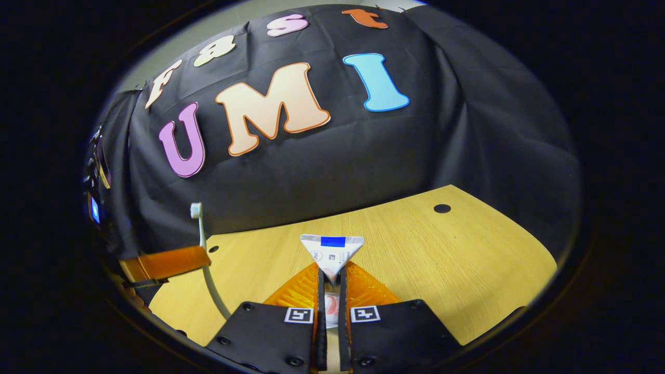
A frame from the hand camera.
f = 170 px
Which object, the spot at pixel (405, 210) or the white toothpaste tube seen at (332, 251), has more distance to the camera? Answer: spot at pixel (405, 210)
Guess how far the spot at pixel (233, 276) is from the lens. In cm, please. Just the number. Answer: 34.0
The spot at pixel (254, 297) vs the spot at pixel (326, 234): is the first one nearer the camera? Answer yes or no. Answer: yes
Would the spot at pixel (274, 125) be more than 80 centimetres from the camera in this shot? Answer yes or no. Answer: no
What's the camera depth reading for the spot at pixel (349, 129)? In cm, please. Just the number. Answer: 50.1
